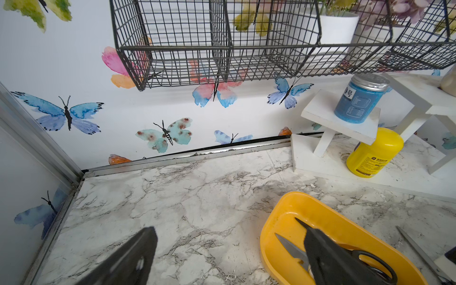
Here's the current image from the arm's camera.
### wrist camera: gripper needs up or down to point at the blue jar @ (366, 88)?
up

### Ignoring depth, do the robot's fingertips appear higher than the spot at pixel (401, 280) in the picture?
Yep

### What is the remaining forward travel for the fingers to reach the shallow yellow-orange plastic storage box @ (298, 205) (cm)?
20.0

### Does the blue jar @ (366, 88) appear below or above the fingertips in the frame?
Above

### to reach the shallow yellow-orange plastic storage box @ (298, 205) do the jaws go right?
Yep

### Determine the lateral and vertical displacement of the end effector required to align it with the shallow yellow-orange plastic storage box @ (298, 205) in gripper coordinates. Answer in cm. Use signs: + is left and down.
-15.2, 18.5

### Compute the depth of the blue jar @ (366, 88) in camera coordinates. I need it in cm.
31.1

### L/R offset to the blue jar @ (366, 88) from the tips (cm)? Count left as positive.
-26.6

